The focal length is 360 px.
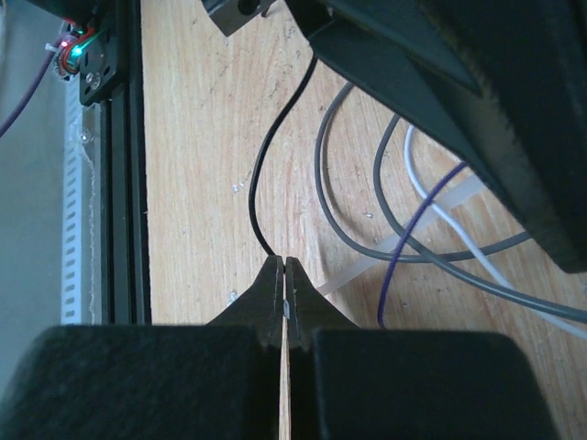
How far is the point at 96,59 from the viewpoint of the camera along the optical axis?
31.9 centimetres

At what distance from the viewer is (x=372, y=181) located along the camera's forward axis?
0.157m

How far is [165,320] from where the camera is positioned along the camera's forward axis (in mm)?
233

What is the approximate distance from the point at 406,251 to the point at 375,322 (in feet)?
0.105

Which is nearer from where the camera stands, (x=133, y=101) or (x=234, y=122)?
(x=234, y=122)

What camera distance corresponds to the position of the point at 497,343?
33 mm

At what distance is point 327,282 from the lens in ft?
0.540

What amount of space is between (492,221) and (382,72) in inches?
3.03

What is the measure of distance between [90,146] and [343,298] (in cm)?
27.8

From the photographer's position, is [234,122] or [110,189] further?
[110,189]

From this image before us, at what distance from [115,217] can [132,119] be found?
0.261 feet

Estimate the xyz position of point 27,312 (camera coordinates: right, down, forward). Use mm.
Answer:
(-270, 91, 359)

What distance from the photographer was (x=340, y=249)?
0.163 m

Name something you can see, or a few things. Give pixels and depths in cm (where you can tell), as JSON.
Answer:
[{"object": "pale zip tie strap", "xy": [413, 230]}, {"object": "wires", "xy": [349, 241]}, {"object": "black frame rail", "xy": [120, 166], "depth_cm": 28.8}]

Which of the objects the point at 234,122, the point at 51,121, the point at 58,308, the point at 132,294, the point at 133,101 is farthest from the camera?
the point at 51,121

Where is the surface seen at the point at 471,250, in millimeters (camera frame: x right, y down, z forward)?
(64, 10, 130)

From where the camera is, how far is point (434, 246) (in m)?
0.138

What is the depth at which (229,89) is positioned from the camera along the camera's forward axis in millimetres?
223
